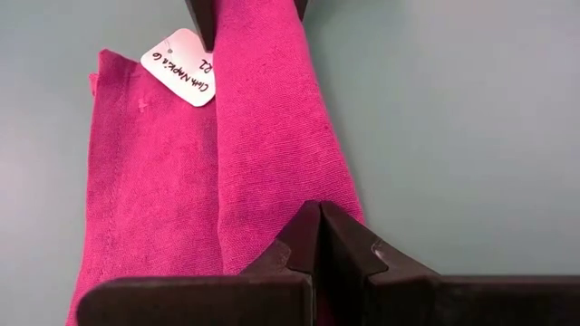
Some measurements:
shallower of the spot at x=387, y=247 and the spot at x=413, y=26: The spot at x=387, y=247
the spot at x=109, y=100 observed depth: 15.5 cm
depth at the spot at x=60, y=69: 17.7 cm
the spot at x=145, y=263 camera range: 12.2 cm
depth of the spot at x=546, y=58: 11.3 cm
